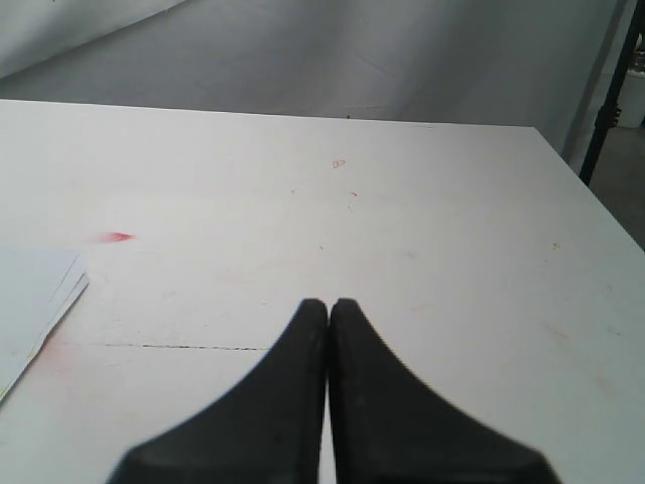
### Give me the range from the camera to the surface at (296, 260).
16.7 in

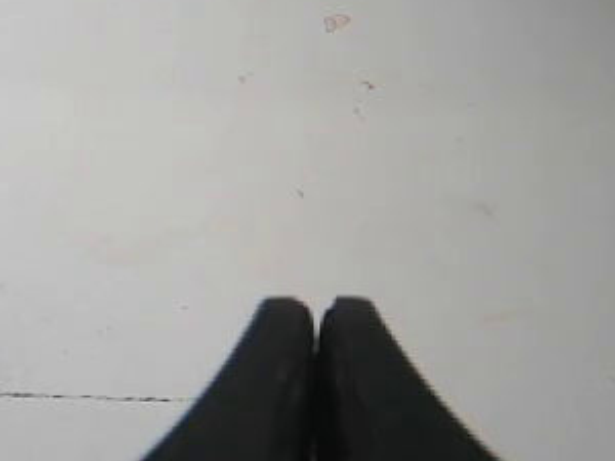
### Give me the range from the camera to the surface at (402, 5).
23.3 in

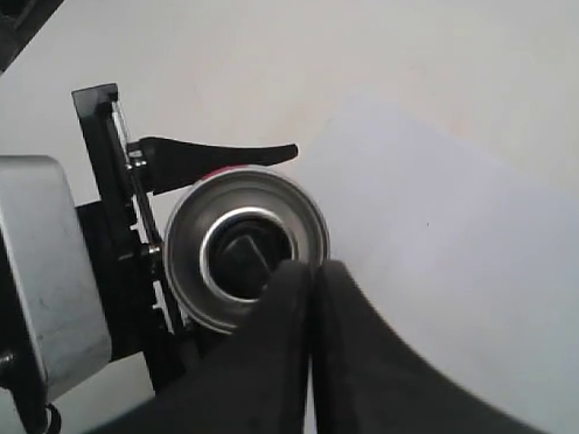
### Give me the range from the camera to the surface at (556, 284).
11.1 in

